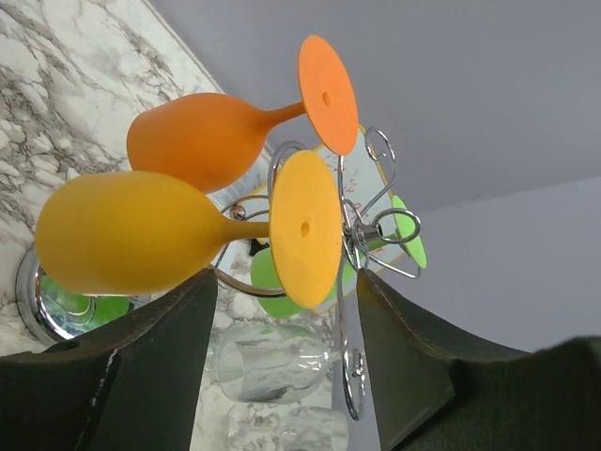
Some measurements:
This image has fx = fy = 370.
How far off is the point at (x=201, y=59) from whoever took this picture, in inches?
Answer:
26.8 in.
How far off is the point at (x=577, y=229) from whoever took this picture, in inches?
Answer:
32.6 in.
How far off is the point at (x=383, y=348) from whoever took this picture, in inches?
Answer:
4.1 in.
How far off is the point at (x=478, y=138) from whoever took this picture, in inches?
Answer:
31.3 in.
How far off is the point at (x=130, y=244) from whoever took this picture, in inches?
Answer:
7.9 in.
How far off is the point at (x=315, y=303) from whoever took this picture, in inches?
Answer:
7.0 in.
